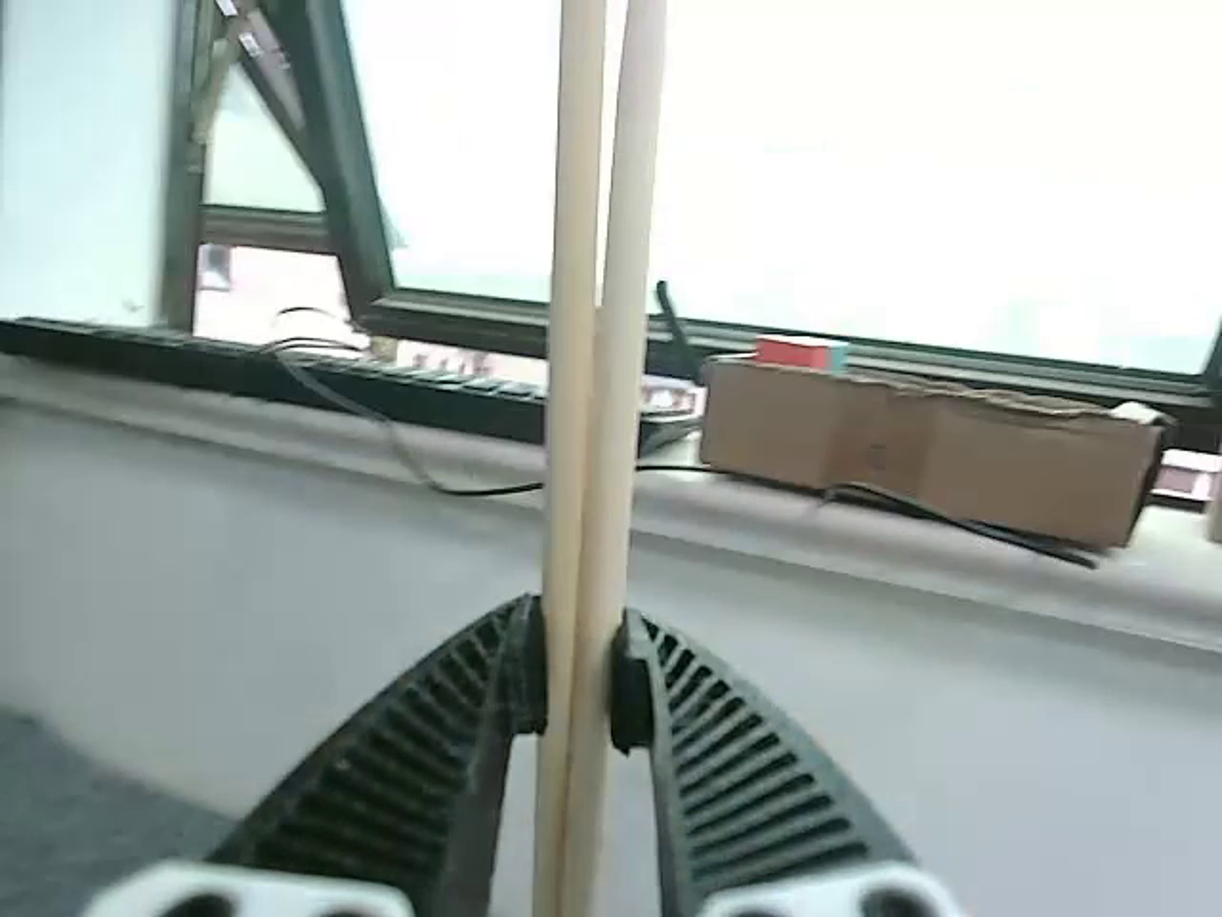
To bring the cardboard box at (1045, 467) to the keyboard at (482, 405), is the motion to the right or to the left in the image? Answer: left
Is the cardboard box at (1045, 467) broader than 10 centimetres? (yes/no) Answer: no
